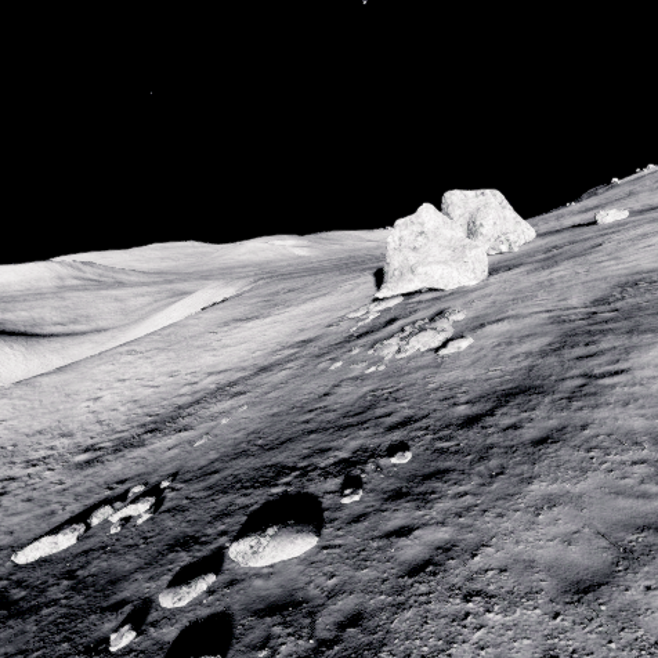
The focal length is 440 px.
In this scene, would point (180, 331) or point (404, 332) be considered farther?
point (180, 331)

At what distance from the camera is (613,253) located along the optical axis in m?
25.2

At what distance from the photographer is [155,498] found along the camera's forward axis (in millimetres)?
14472

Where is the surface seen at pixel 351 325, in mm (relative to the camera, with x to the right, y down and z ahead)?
(1438, -266, 29573)

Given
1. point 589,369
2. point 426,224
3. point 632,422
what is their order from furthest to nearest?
point 426,224 → point 589,369 → point 632,422

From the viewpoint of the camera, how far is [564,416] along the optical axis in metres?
10.4

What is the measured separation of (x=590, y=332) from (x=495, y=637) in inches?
453

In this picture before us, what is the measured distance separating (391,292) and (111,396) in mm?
23128

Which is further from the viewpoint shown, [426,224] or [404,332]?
[426,224]

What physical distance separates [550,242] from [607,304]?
21690mm

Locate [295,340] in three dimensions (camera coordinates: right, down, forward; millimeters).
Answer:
(-2510, 809, 31746)

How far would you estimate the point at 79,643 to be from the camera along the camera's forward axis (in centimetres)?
827

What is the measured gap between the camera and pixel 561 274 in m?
24.3

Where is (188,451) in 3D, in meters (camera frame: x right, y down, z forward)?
(-5.89, 5.08, 18.37)

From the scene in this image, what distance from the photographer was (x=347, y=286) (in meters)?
45.0

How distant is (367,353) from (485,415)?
10.2 m

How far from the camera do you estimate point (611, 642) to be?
17.4 feet

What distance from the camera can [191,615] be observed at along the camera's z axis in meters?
7.97

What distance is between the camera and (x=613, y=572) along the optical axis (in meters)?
6.15

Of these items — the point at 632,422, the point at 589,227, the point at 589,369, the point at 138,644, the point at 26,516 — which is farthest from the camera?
the point at 589,227

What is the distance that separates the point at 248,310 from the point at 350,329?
74.5ft

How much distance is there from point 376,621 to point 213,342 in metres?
35.7

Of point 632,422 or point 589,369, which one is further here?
point 589,369
